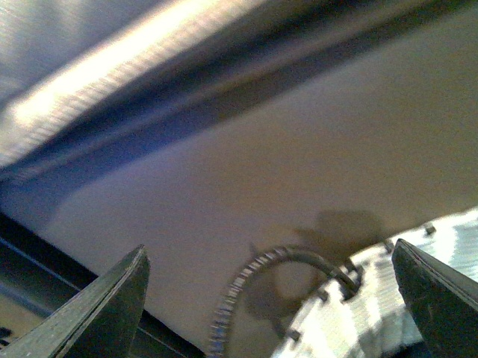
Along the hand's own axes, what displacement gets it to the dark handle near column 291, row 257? right by 2.8 cm / down by 8.0 cm / forward by 7.8 cm
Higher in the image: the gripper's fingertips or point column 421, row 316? the gripper's fingertips
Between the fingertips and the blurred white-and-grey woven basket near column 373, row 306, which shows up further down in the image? the blurred white-and-grey woven basket near column 373, row 306
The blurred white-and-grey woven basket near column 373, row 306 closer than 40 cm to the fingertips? yep
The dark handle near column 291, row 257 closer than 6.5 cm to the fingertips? nope
